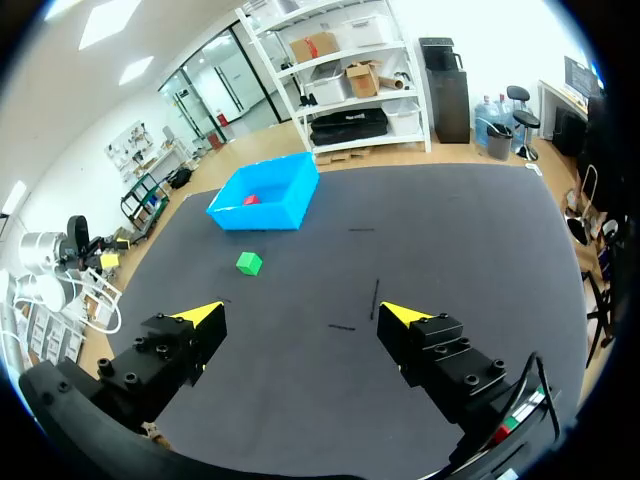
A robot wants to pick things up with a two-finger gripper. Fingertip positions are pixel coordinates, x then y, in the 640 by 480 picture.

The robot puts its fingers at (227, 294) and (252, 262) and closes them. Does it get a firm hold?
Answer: No

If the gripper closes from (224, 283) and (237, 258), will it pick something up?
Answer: No

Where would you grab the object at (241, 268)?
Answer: [[244, 279], [257, 253]]

